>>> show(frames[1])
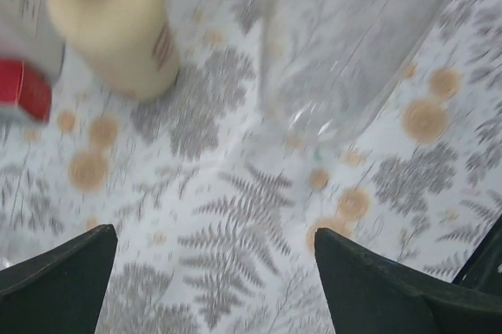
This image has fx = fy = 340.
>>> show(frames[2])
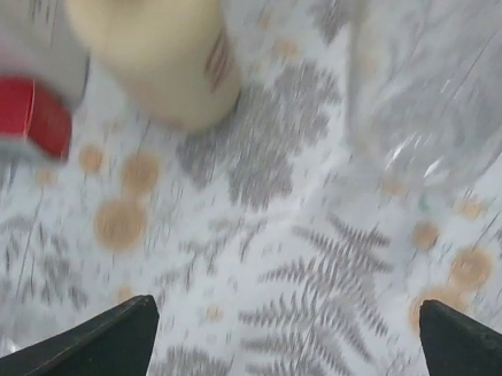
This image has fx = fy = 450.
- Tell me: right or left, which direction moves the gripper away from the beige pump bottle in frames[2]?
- right
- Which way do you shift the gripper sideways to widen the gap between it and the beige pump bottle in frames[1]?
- right
